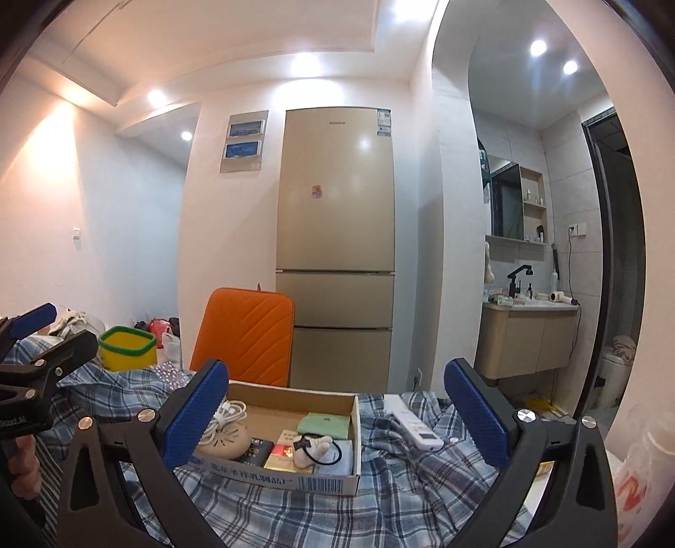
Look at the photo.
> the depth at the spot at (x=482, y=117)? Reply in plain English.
148.5 cm from the camera.
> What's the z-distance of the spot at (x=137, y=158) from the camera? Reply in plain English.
The depth is 211.8 cm.
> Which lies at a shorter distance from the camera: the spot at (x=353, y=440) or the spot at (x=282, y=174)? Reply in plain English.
The spot at (x=353, y=440) is the nearer one.
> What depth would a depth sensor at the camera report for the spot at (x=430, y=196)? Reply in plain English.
About 131.7 cm.
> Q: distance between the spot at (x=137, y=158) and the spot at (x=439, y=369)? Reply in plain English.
Roughly 359.9 cm in a straight line.
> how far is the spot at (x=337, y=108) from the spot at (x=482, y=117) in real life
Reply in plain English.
Roughly 130.3 cm in a straight line.
